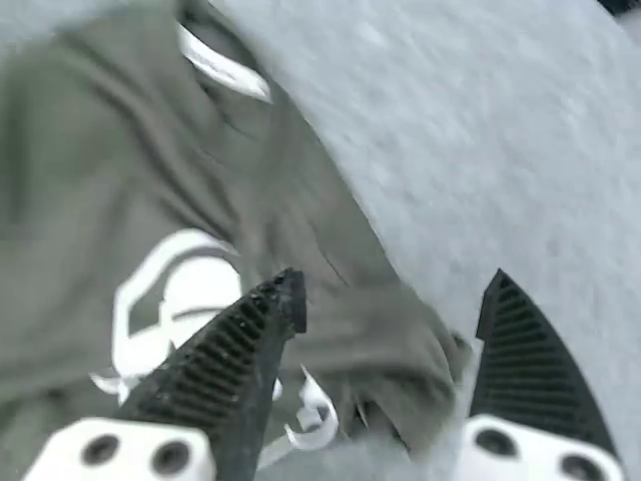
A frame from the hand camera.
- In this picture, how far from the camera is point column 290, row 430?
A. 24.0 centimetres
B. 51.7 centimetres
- A
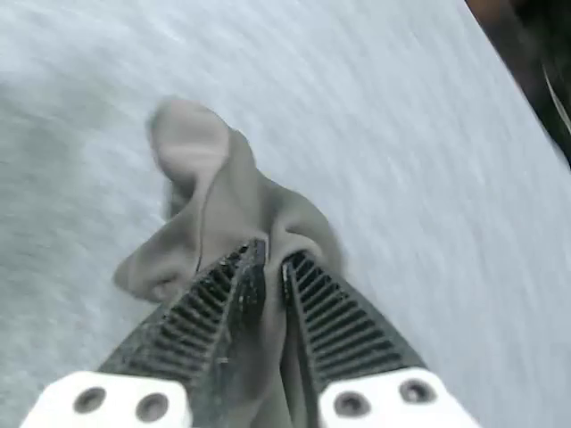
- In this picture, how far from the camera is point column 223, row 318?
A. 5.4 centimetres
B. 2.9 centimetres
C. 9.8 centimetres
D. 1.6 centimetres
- C
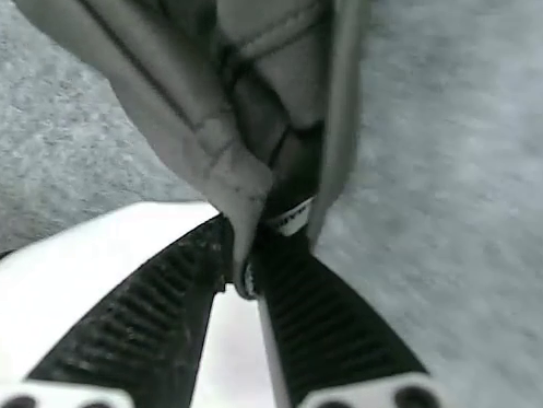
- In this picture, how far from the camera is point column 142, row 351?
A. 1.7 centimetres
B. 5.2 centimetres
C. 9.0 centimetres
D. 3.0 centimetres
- C
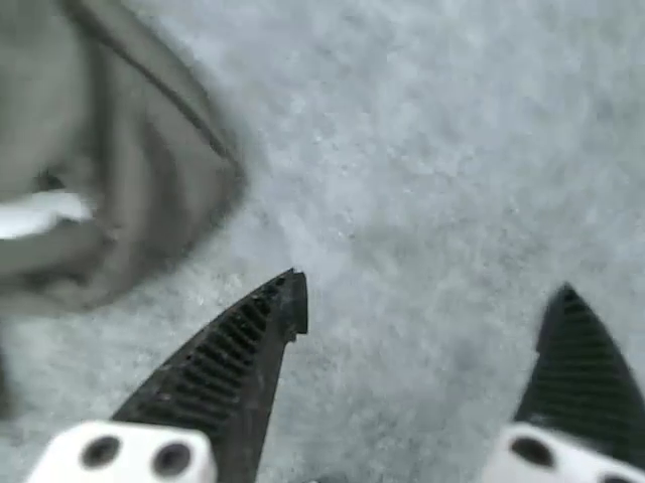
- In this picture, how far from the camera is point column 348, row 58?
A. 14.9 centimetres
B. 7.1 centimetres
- A
